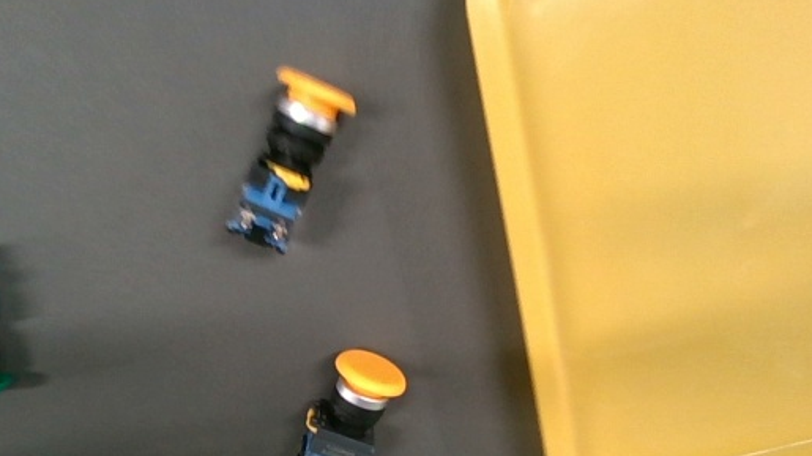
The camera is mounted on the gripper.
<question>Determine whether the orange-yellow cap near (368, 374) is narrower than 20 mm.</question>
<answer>No</answer>
